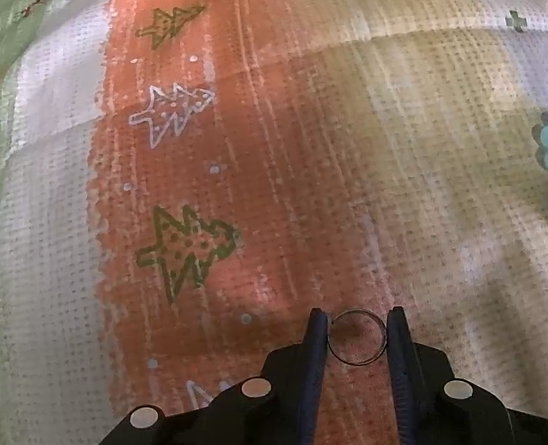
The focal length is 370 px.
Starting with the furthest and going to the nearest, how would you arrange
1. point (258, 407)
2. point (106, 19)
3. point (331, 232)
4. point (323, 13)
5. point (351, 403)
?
point (106, 19) > point (323, 13) > point (331, 232) > point (351, 403) > point (258, 407)

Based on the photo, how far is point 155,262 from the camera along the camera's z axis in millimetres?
140

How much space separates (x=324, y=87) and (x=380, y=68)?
28 mm

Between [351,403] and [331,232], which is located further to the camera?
[331,232]

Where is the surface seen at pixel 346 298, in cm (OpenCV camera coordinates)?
(2.5, 2.7, 12.7)

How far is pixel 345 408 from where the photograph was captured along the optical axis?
0.114 meters

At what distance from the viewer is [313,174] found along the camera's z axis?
144 millimetres

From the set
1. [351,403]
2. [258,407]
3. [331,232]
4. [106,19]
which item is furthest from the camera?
[106,19]

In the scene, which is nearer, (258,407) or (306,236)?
(258,407)

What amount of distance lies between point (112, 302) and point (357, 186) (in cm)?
10.8

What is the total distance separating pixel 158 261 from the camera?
140mm

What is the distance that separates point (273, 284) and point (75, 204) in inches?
3.93

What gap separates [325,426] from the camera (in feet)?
0.369

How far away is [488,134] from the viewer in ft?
0.460

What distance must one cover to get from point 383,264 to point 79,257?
12.6 centimetres

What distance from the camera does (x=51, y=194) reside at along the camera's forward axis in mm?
157

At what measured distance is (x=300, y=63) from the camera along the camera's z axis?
0.531ft

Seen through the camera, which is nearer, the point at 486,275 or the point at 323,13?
the point at 486,275

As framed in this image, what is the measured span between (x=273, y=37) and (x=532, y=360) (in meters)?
0.188

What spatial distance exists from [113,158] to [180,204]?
4.5 cm

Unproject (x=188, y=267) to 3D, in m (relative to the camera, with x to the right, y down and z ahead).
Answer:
(-0.033, 0.017, 0.138)

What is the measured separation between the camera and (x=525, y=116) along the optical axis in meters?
0.140

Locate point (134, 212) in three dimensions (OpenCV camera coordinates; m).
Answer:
(-0.059, -0.005, 0.148)
